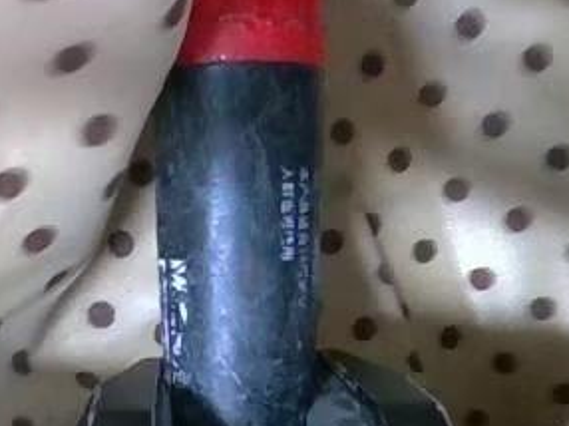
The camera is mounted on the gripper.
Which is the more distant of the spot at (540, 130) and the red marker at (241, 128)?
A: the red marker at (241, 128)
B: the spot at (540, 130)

B

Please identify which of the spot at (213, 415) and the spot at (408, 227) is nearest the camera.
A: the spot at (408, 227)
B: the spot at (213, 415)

B

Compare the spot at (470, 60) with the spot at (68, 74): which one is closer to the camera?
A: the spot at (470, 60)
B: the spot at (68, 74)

B

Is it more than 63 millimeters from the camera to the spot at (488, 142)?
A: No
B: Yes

B

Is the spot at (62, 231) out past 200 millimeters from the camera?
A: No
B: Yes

A

